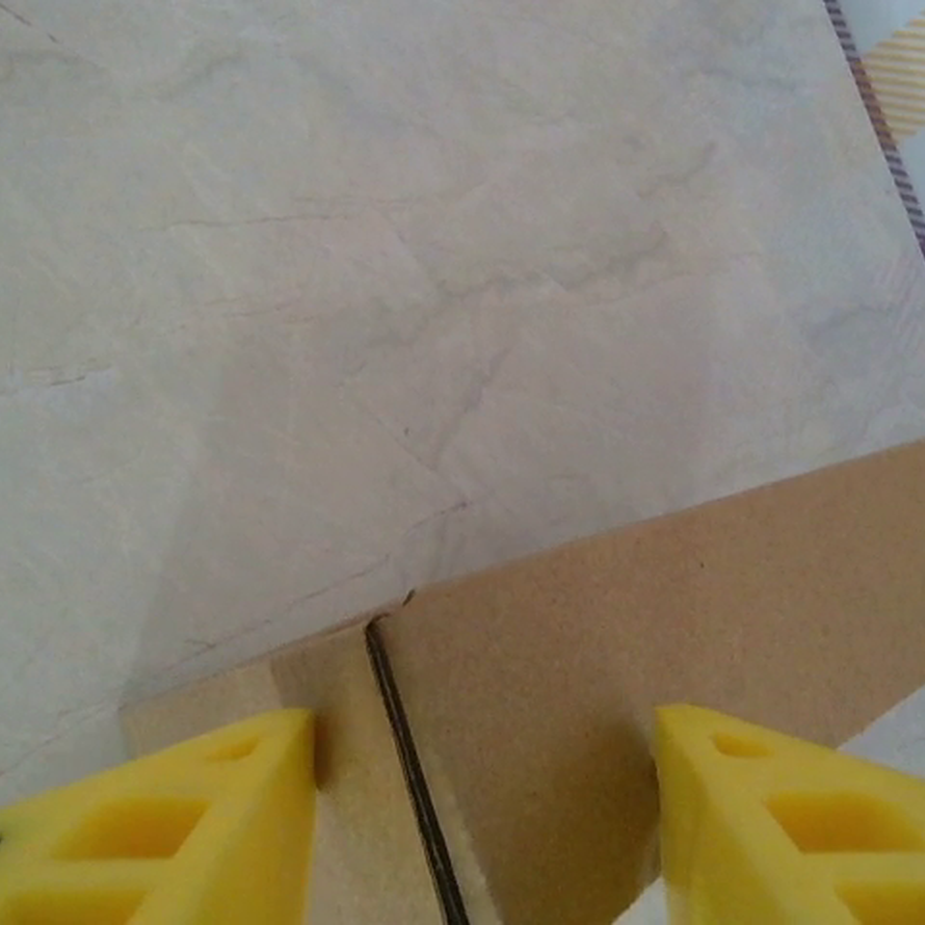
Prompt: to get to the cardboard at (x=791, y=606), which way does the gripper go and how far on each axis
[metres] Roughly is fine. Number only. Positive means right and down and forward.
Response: 0.05, 0.00, 0.03

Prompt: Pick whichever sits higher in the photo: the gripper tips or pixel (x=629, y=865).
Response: the gripper tips

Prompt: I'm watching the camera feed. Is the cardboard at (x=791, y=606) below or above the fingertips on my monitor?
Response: above

